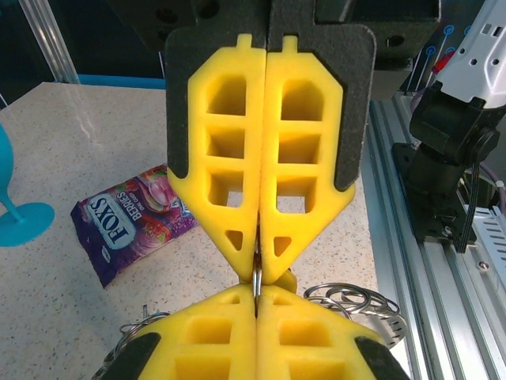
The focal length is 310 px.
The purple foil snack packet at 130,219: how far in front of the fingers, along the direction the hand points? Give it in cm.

24.1 centimeters

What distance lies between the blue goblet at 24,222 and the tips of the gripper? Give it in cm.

42.9 centimeters

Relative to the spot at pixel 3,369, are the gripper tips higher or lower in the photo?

Higher

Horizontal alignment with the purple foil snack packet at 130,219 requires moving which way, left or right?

Left

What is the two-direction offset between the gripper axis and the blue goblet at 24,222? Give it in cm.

Left 30.6 centimeters and down 14.6 centimeters

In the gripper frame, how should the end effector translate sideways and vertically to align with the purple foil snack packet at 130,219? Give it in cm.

Left 15.2 centimeters and down 12.6 centimeters

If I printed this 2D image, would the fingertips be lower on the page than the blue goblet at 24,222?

Yes

